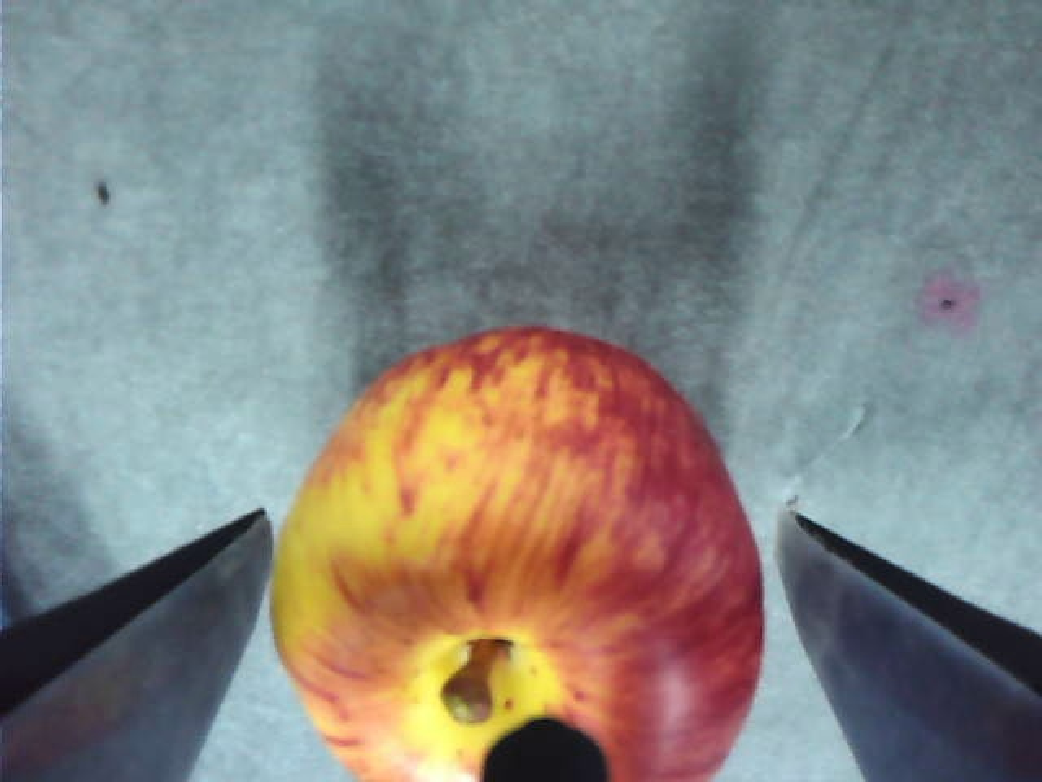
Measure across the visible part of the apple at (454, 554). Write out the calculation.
Physical size: about 6.6 cm
Edge pixels: (277, 554), (757, 554)
Size in the image = 757 - 277 = 480 px
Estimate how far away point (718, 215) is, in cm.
13.4
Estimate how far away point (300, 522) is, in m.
0.098
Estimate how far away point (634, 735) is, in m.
0.092
